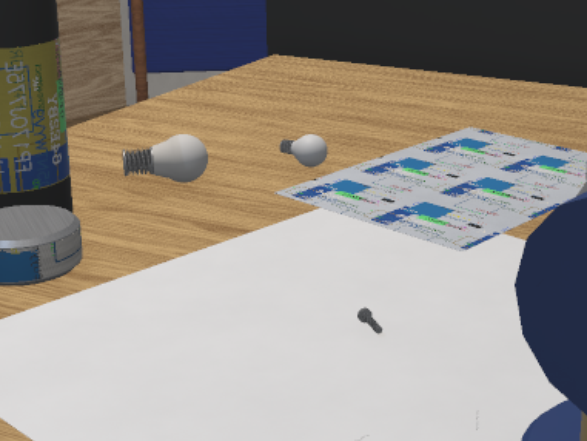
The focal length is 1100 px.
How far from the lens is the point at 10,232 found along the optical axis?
2.664ft

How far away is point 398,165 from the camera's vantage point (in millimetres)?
1060

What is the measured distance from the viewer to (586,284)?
45.4 cm

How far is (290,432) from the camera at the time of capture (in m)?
0.611

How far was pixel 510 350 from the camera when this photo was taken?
0.695 meters
